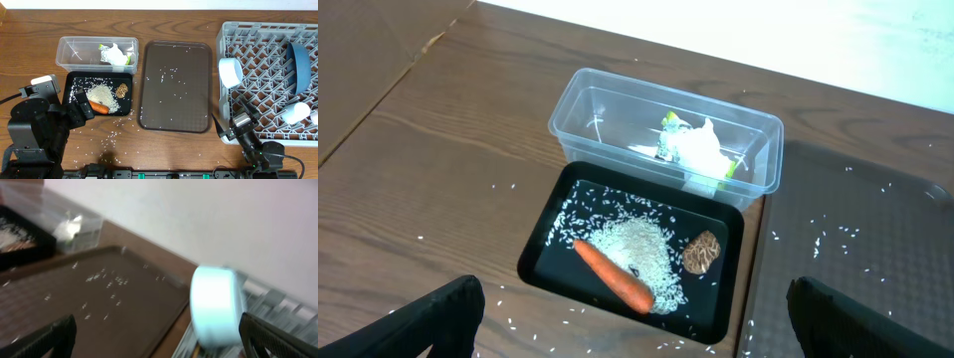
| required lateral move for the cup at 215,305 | Right. |
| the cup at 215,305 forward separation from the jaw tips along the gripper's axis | 0.085 m. |
